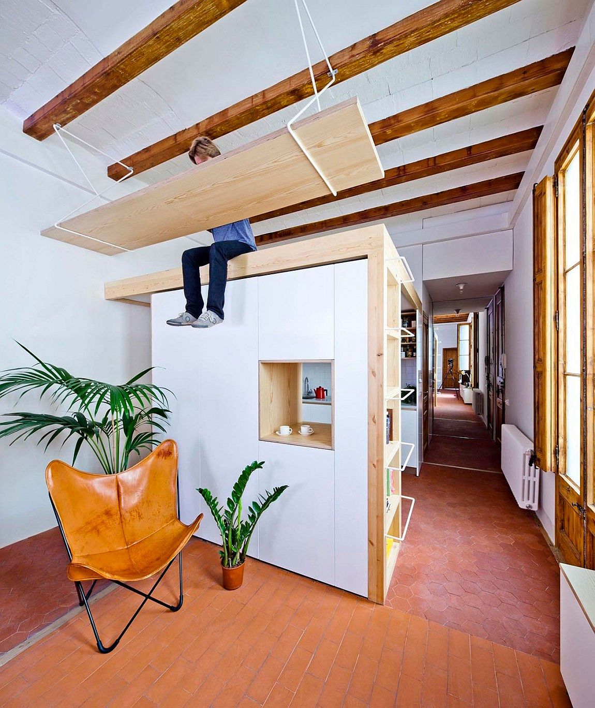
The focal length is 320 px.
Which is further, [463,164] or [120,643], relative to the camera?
[463,164]

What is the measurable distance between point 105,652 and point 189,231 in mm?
2790

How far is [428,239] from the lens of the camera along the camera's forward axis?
443cm

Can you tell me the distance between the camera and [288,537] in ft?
7.18

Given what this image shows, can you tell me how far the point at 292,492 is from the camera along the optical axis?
7.13 ft

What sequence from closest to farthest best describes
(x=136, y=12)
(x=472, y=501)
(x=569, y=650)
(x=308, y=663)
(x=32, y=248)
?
(x=569, y=650) → (x=308, y=663) → (x=136, y=12) → (x=32, y=248) → (x=472, y=501)

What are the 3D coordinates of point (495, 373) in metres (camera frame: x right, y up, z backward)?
(3.60, -0.36, -5.76)

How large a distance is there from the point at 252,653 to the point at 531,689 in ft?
4.16

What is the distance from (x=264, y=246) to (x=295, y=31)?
357 centimetres

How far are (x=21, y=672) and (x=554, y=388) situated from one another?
355 cm

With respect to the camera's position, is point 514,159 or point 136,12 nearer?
point 136,12

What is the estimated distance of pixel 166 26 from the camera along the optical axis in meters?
1.74

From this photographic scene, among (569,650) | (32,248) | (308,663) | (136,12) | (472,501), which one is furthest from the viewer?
(472,501)

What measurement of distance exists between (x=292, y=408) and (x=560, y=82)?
9.85 ft

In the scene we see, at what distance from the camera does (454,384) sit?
1402cm

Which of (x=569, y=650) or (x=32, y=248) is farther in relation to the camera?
(x=32, y=248)

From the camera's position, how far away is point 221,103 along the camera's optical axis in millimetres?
2434

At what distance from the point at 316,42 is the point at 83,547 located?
10.7 feet

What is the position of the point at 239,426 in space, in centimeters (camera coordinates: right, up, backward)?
(-44, -55, -240)

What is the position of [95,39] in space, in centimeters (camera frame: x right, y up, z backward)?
(-125, 195, -196)

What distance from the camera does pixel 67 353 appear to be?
2.94m

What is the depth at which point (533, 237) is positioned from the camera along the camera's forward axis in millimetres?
2836

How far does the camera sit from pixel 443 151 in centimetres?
300
